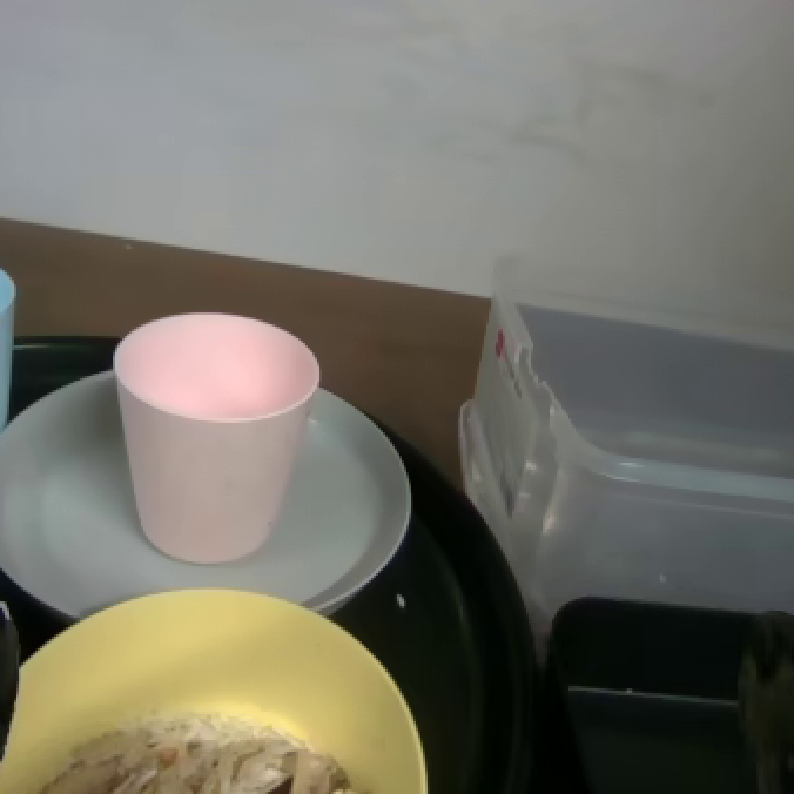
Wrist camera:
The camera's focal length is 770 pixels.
- Hit the bowl at (200, 651) sideways toward the farthest side edge of the frame. Which way is that, right or left?
[A] right [B] left
- A
- Was the camera aimed too far right to have the bowl at (200, 651) centred?
[A] yes [B] no
- A
